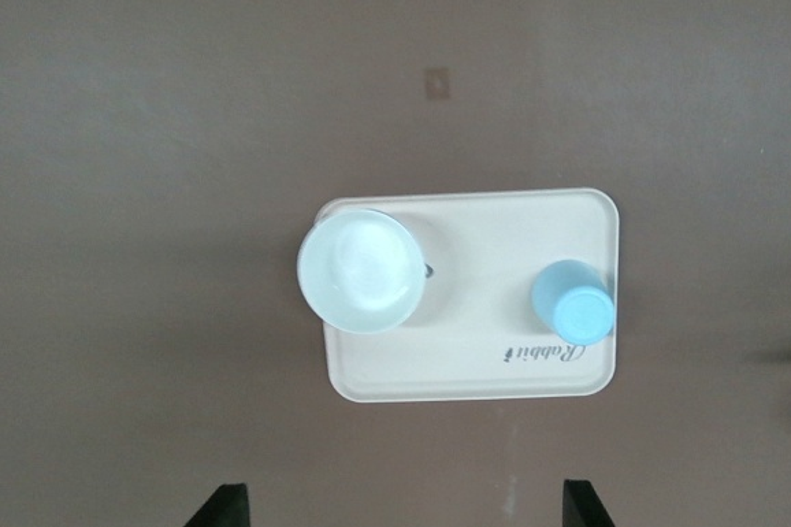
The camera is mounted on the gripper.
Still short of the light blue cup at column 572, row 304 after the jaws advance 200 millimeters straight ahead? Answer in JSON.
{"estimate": true}
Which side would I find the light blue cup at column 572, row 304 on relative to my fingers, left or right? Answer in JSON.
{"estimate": "right"}
